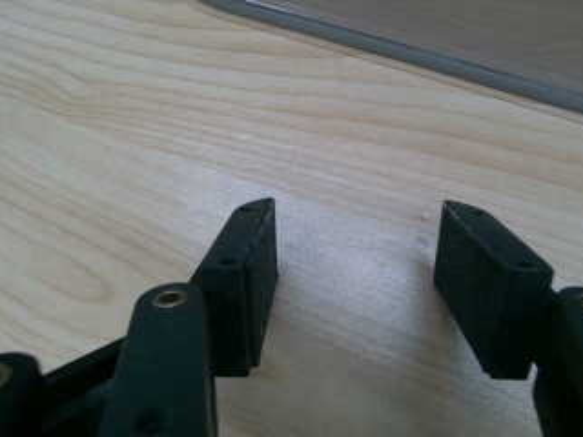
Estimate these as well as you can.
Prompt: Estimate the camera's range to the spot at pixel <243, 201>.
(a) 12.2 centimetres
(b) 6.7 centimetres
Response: (a)

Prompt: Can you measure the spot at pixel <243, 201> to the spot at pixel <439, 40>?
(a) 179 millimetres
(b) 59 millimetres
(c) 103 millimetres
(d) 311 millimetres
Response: (c)

